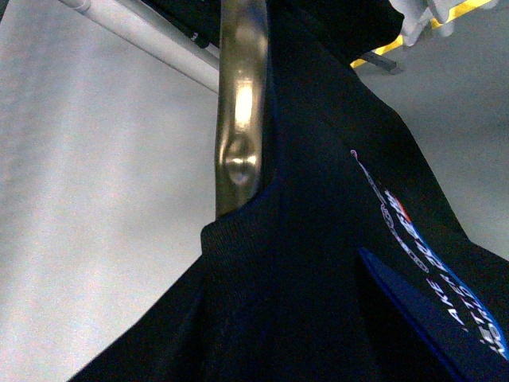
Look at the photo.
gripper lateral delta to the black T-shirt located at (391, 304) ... 24 mm to the right.
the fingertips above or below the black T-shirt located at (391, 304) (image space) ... Above.
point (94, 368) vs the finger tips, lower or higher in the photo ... Lower.
